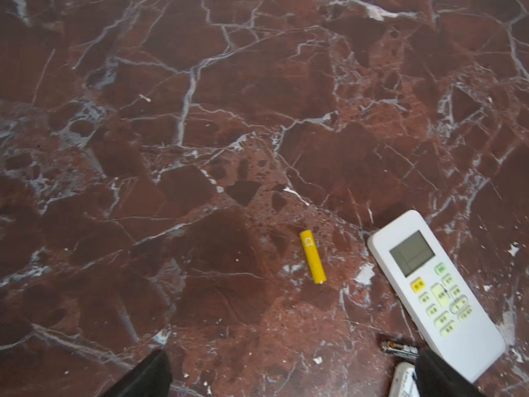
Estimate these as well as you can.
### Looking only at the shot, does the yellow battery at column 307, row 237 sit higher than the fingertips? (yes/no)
Yes

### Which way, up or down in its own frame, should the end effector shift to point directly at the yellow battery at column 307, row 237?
down

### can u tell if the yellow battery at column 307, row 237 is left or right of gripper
right

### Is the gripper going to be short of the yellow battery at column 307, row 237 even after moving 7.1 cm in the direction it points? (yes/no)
Yes

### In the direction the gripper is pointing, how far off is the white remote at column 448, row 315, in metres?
0.089

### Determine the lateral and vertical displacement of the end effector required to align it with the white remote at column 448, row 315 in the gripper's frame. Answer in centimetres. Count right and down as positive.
[+13.1, +6.8]

